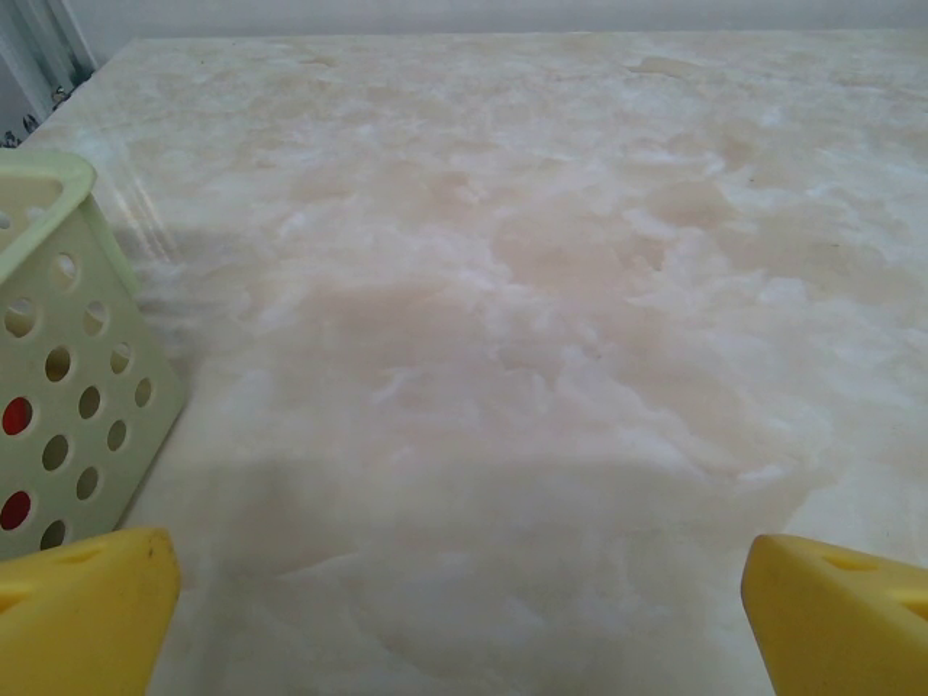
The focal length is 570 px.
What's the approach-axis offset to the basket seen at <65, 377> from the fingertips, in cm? 5.2 centimeters
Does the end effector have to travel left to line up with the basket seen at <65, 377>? yes
